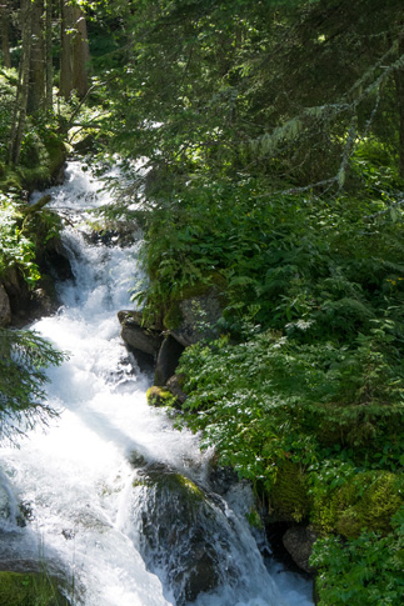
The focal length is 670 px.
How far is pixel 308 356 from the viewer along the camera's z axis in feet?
23.9

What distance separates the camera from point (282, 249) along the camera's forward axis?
30.7 ft

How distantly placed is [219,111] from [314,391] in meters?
2.86

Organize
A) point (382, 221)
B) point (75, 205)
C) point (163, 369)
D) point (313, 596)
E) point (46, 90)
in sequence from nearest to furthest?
point (382, 221) → point (313, 596) → point (163, 369) → point (75, 205) → point (46, 90)

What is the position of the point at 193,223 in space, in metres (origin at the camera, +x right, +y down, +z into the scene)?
(-0.14, -1.18, 9.80)

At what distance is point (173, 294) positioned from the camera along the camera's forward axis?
31.4 ft

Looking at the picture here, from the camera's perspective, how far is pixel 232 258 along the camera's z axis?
31.4ft

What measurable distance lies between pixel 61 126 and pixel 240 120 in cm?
1070

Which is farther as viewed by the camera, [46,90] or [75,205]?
[46,90]

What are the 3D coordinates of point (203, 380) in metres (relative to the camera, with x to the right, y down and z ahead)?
(0.00, 0.90, 7.98)

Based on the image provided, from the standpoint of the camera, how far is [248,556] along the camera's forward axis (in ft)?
23.2

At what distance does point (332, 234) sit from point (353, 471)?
155 inches

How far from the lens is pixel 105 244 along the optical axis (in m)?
13.2

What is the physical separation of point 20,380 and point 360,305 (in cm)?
403

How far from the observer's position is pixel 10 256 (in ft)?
33.1

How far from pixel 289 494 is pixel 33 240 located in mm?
7410

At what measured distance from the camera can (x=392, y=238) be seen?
8.80 metres

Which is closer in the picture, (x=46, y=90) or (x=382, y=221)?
(x=382, y=221)

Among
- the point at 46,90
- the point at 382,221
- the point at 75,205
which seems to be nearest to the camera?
the point at 382,221

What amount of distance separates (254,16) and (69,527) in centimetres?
568

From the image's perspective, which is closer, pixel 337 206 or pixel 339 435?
pixel 339 435

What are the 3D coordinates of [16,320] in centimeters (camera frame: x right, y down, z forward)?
(-321, 30, 1135)

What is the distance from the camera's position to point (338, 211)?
1006cm
